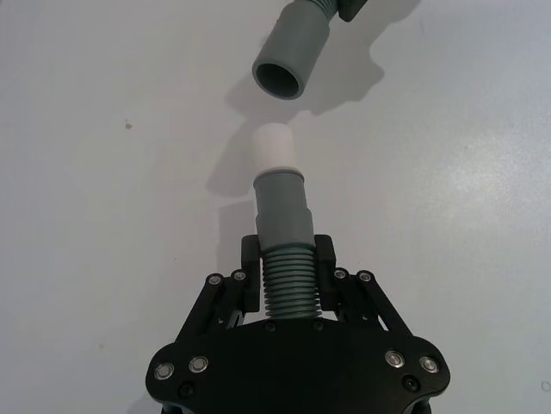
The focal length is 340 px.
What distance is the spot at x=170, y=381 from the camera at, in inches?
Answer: The spot at x=170, y=381 sits about 3.7 inches away.
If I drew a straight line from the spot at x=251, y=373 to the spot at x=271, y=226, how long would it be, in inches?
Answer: About 2.7 inches apart.
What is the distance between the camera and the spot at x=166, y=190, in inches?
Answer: Maybe 8.5 inches.
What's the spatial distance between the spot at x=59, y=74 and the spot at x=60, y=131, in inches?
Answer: About 2.1 inches.
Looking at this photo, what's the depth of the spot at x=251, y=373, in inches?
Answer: Close to 3.7 inches.
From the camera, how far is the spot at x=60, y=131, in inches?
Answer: Depth: 9.2 inches.
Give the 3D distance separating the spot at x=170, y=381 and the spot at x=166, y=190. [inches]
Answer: I'd say 5.6 inches.
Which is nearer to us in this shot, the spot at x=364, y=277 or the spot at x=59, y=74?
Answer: The spot at x=364, y=277 is nearer.
